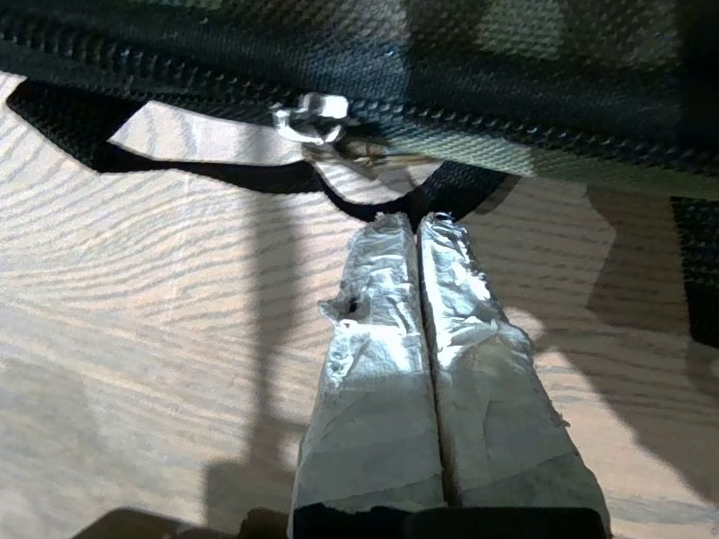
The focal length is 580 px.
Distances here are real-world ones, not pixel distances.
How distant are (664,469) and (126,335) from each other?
11.33 inches

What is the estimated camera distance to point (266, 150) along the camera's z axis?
0.262 m

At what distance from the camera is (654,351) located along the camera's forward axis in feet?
0.784

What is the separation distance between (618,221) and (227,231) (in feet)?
0.582

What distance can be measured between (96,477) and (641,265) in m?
0.365

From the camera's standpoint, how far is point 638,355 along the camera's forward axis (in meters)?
0.242

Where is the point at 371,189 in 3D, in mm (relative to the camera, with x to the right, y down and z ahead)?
(5, -33, 237)

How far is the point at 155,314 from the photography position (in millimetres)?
321

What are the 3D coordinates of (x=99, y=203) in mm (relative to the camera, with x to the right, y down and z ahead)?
(-137, -35, 305)

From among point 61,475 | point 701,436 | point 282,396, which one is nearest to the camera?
point 701,436

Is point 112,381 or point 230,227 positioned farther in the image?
point 112,381

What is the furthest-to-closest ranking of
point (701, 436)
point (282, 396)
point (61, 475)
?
point (61, 475) > point (282, 396) > point (701, 436)

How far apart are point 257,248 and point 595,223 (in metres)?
0.154

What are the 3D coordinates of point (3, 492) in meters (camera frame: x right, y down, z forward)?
(-0.269, 0.168, 0.433)

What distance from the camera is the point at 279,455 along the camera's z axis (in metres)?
0.330

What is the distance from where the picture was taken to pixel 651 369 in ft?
0.793

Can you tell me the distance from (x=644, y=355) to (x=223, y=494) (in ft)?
0.843

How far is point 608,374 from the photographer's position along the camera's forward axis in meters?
0.249

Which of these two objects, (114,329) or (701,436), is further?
(114,329)

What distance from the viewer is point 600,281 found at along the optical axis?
0.773ft

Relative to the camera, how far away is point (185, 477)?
363 mm

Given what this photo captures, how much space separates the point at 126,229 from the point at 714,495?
311 mm
